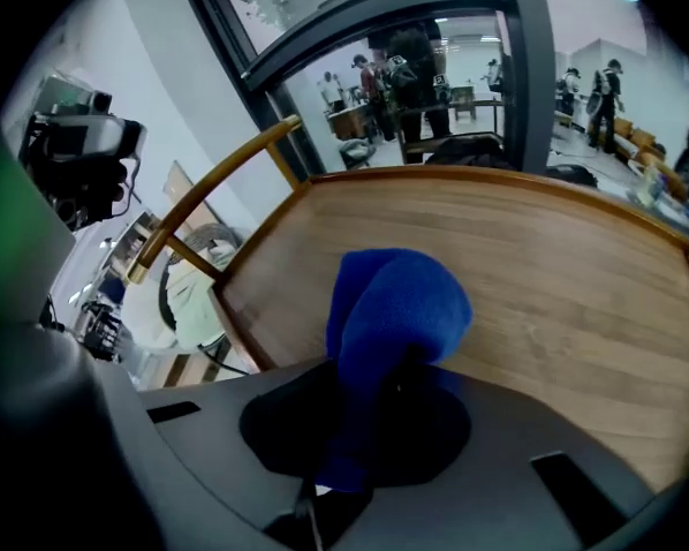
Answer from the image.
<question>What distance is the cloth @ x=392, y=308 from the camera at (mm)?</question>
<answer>82 mm.</answer>
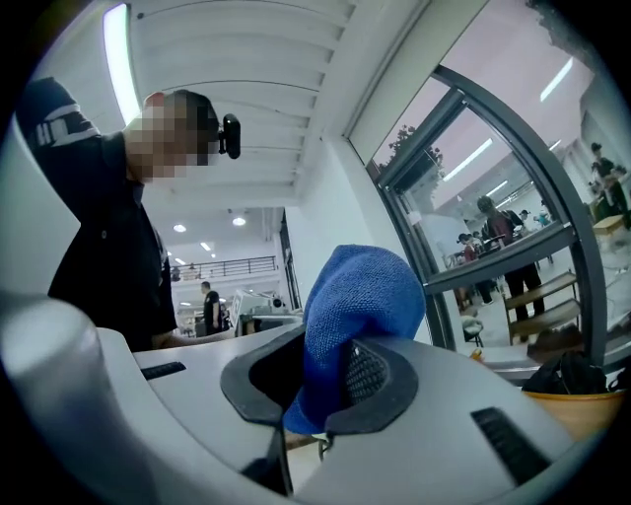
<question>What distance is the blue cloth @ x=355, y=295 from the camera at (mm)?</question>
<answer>75 mm.</answer>
